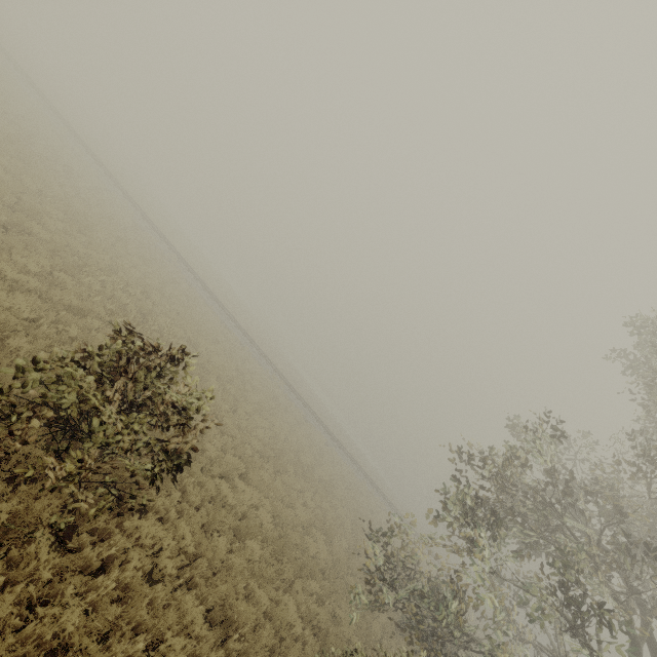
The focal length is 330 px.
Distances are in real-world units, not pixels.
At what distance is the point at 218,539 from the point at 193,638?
95.0 inches

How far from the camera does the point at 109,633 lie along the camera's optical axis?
491 cm

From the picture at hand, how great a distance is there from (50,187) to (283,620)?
19.2 meters

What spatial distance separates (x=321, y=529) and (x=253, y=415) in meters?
6.19

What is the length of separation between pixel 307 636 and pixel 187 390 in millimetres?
7599

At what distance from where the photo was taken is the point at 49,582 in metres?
4.77

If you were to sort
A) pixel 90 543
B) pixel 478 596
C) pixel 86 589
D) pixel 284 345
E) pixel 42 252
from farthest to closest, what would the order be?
1. pixel 284 345
2. pixel 42 252
3. pixel 478 596
4. pixel 90 543
5. pixel 86 589

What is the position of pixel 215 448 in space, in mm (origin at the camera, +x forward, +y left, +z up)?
(10750, 3712, -3914)

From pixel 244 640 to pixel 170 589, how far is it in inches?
85.6

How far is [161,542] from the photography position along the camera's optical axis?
6.57 meters

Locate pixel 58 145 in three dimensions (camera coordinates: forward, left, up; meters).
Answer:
(20.92, 17.23, 11.67)

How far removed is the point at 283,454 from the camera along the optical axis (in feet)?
57.6

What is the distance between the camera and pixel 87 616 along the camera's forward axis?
4730 mm

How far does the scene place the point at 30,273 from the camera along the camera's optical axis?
8836 millimetres

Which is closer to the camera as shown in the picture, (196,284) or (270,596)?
(270,596)

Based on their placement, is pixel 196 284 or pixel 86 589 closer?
pixel 86 589

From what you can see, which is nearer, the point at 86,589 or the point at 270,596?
the point at 86,589

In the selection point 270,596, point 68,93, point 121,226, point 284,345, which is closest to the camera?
point 270,596

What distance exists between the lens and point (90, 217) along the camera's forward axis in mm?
17203
